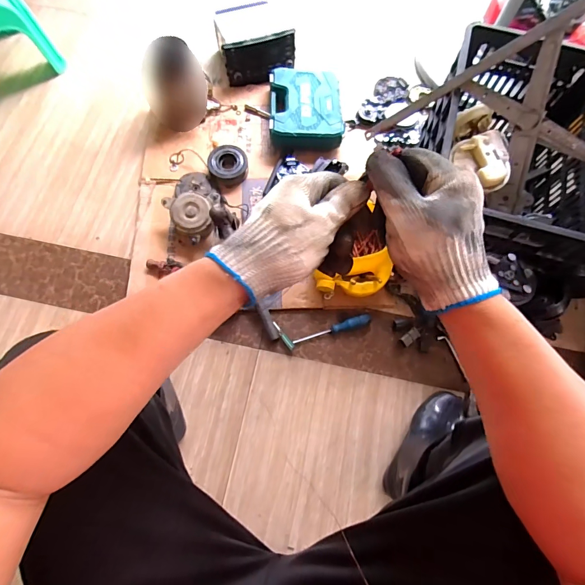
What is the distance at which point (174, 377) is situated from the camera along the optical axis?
0.795m

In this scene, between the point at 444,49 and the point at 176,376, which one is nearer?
the point at 176,376

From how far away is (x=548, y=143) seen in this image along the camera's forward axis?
710 millimetres

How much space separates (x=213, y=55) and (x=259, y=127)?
1.038 feet

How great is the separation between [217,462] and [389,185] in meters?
0.680

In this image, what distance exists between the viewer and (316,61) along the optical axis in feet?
3.656

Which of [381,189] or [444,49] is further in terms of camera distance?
[444,49]

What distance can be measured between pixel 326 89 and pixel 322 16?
0.388m

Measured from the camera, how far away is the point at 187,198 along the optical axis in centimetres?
85.7

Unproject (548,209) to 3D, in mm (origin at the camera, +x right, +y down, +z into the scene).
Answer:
(626, -202, 870)

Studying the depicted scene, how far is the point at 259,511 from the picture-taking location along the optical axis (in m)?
0.716

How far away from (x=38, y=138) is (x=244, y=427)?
1009 millimetres

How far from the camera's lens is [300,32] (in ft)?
3.705

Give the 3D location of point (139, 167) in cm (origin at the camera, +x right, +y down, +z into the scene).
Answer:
(-42.2, -34.6, 98.4)

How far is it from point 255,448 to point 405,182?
658 mm

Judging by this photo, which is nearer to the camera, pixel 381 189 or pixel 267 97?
pixel 381 189

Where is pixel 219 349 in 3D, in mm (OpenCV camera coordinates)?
(-168, 131, 819)

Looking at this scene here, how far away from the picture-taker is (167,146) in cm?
100.9

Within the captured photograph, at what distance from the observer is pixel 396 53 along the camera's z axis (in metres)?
1.173

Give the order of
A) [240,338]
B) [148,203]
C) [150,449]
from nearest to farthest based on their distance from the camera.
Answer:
[150,449] < [240,338] < [148,203]

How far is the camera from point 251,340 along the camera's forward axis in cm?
82.9

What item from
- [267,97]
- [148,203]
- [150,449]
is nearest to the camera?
[150,449]

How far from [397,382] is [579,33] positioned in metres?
1.097
